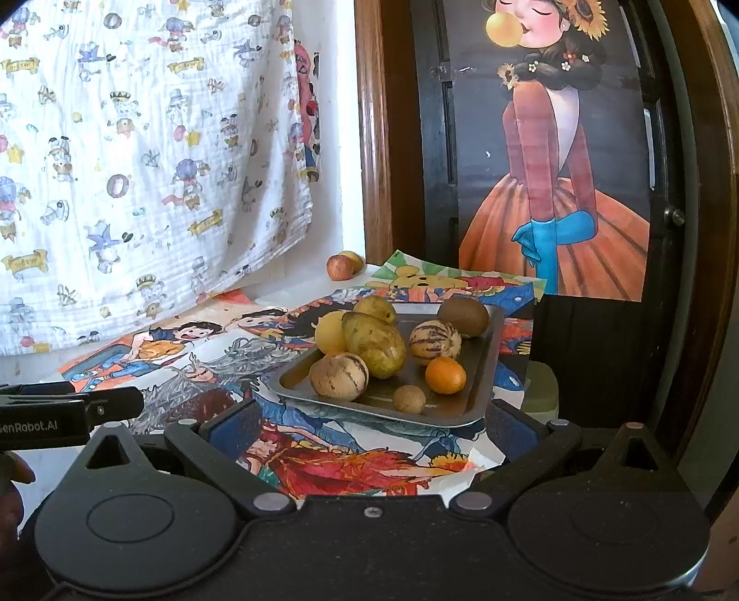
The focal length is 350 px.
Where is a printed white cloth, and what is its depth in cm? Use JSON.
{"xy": [155, 172], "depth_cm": 40.7}
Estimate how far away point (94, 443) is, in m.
0.06
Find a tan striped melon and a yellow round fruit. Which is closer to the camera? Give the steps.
Tan striped melon: at (434, 339), depth ≈ 33.2 cm
Yellow round fruit: at (329, 336), depth ≈ 36.7 cm
Compare the depths: 33.2 < 36.7
Answer: tan striped melon
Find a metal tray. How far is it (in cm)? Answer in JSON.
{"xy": [483, 364], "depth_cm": 32.8}
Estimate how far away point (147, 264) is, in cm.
42.7
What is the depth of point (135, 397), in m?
0.16
